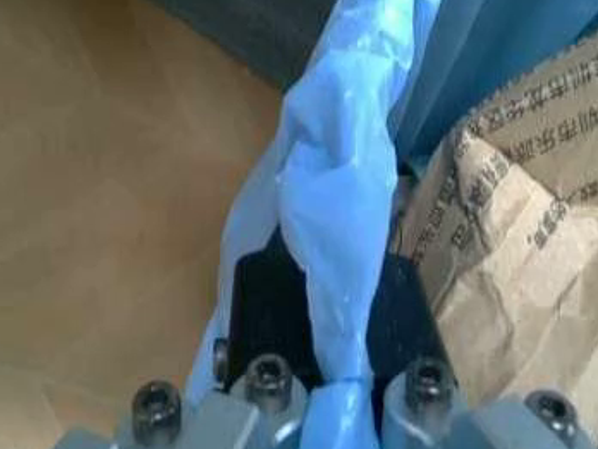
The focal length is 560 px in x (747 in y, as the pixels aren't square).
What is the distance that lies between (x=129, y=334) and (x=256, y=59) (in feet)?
1.71

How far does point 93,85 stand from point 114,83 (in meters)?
0.04

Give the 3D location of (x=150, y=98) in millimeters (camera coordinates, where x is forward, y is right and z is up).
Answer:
(1017, -276, 174)

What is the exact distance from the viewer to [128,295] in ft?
2.90

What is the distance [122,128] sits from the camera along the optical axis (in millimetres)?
967

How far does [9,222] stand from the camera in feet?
2.66

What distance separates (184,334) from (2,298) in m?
0.28

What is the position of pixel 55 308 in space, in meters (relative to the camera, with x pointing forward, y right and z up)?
(0.815, -0.367, -0.095)

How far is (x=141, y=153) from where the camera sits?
97.3 centimetres

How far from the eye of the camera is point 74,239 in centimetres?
86.1

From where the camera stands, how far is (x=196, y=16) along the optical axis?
3.613 ft

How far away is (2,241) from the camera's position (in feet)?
2.62

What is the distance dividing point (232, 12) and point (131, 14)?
195mm

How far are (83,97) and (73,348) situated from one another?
0.33m

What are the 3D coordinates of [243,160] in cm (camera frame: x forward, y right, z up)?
(106.7, -10.9, 9.1)

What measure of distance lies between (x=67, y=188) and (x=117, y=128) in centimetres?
12.9

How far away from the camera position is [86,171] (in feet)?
2.97

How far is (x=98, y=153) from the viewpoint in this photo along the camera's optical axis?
0.93m
